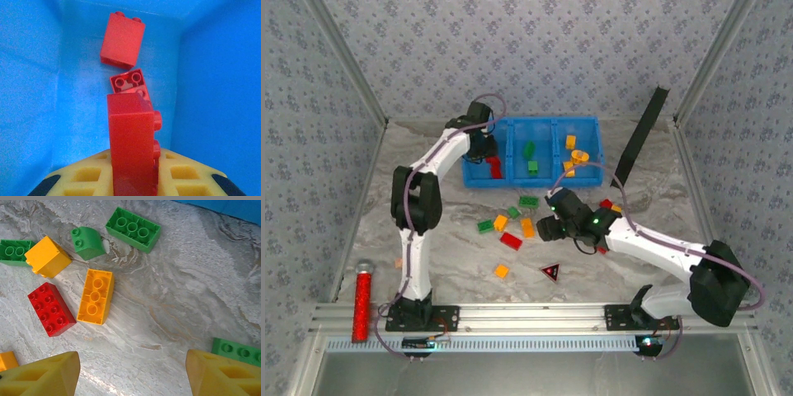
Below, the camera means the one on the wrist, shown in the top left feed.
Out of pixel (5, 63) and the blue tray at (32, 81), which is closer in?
pixel (5, 63)
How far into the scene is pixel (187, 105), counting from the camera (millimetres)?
155
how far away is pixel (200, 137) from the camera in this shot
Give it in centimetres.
13
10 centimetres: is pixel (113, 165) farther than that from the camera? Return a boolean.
False
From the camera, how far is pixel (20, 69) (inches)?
4
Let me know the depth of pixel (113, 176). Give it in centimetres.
7
